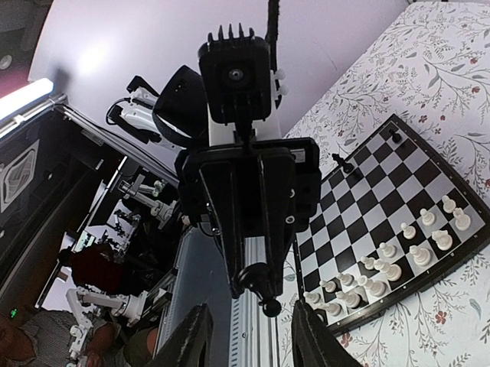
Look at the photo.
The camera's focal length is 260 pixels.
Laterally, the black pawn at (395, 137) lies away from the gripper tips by 9.3 inches right.
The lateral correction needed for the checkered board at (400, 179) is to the right.
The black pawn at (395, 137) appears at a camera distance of 14.2 inches.
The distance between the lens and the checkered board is 12.5 inches.
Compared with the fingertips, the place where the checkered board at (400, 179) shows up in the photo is higher.
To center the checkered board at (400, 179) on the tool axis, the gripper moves 8.4 inches right and 1.8 inches down.
